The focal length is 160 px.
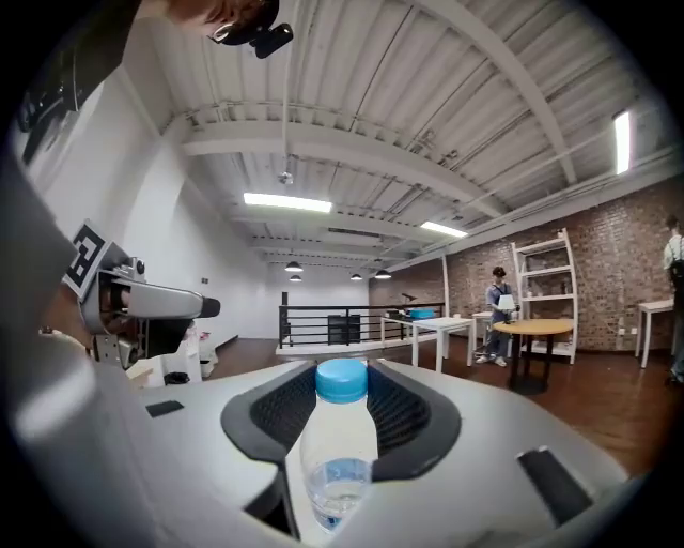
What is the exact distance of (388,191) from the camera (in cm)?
272.1

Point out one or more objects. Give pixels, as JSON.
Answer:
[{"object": "clear plastic bottle", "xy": [340, 450]}]

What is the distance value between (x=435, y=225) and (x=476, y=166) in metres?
1.229

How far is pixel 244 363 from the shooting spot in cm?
246.9

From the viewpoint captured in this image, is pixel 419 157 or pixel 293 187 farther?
pixel 293 187

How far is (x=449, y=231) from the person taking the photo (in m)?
2.899

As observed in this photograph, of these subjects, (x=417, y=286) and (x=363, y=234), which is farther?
(x=417, y=286)

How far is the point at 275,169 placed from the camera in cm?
213.8

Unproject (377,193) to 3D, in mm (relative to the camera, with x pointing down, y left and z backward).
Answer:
(-1603, -653, -2804)

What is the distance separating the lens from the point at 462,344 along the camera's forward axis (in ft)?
10.807

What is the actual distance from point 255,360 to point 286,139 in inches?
137.37

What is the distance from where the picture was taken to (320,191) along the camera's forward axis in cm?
275.7

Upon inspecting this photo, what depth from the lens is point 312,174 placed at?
2.326 m

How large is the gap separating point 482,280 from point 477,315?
1.187m

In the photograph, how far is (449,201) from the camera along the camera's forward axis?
9.292 feet

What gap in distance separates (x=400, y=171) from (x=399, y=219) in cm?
215.8

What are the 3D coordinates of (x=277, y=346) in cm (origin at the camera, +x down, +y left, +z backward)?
(171.7, 166.5, -377.7)

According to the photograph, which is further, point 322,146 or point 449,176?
point 449,176
